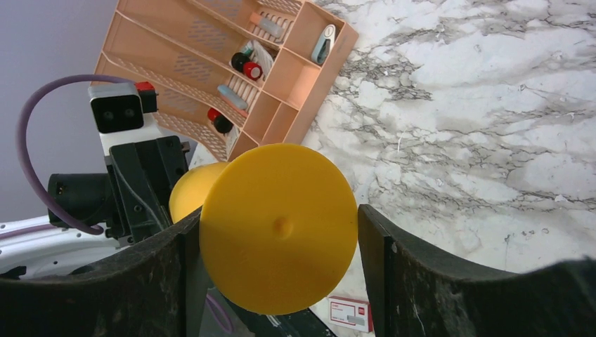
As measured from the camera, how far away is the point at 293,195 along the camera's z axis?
130 mm

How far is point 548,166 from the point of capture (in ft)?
1.082

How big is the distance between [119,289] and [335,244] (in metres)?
0.088

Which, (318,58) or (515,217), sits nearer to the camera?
(515,217)

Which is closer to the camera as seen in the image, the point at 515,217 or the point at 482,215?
the point at 515,217

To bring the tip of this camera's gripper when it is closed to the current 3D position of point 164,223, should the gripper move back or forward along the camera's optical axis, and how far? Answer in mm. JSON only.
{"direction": "forward", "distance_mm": 110}

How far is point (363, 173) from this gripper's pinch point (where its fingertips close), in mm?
346

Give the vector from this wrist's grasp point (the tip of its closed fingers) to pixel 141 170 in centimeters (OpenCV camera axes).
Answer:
(-14.0, -1.8, 13.0)

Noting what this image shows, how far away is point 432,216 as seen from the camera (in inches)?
15.79

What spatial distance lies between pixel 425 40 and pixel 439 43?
24 millimetres

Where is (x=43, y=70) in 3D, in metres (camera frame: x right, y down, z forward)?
(-0.506, -0.197, 0.594)

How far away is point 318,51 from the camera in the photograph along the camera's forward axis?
0.548 m

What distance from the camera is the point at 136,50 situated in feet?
1.990

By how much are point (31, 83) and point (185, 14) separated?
0.330 meters

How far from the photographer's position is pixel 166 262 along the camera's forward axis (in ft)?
0.285

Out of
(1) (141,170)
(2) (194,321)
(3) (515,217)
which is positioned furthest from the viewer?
(3) (515,217)

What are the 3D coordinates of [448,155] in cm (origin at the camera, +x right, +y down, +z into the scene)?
(19.5, -2.0, 40.0)

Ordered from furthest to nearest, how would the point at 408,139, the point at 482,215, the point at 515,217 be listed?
the point at 408,139 > the point at 482,215 > the point at 515,217

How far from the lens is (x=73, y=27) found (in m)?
0.597

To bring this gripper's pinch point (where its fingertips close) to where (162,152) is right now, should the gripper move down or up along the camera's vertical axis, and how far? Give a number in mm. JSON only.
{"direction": "up", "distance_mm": 37}

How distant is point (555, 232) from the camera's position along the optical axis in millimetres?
318

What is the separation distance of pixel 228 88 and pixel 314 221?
67.3 centimetres

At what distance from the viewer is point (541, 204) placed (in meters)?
0.329

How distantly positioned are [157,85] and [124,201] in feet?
1.540

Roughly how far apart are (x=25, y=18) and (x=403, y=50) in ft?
2.204

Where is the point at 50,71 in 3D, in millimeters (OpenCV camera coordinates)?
(-498, -198, 601)

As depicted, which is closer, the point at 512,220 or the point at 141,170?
the point at 141,170
